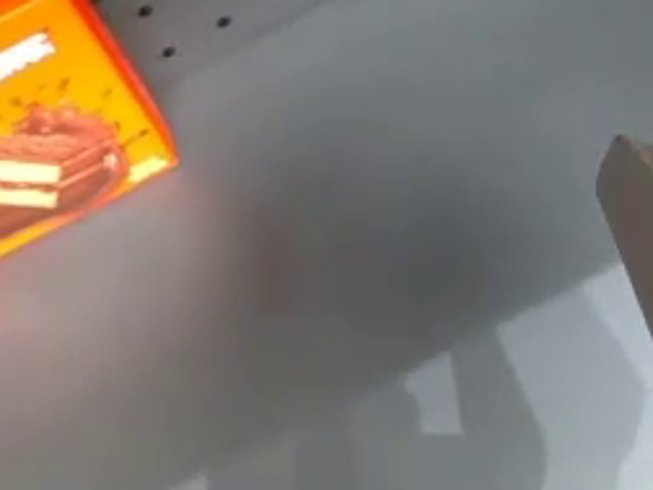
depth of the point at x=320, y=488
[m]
Roughly 0.258 metres.
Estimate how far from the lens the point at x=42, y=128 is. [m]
Close to 0.279 metres.
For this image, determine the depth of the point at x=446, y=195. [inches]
Estimated at 11.7 inches.
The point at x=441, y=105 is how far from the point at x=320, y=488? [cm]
About 14.1 centimetres.
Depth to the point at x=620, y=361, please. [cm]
26.0 centimetres from the camera.
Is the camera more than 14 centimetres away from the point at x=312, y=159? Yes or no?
yes
